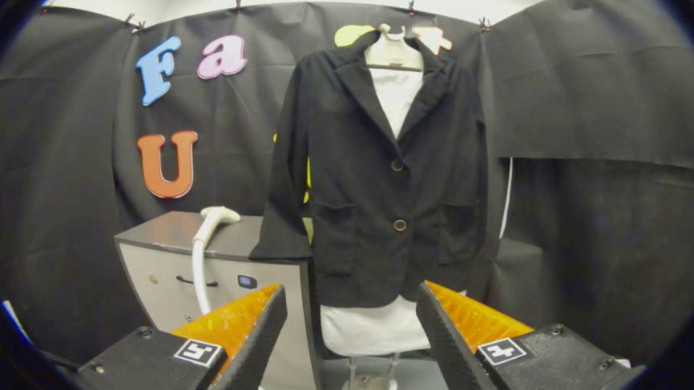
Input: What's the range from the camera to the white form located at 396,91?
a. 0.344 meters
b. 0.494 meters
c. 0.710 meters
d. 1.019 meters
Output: b
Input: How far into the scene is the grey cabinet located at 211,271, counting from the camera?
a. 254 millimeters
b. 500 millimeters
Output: b
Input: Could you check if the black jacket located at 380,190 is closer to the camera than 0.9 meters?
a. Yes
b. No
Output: a
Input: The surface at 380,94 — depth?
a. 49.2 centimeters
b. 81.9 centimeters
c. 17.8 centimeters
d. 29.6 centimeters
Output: a
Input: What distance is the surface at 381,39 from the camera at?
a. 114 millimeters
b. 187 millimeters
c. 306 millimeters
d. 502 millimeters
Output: d
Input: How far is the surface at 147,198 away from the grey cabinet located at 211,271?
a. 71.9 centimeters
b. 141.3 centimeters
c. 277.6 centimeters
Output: a
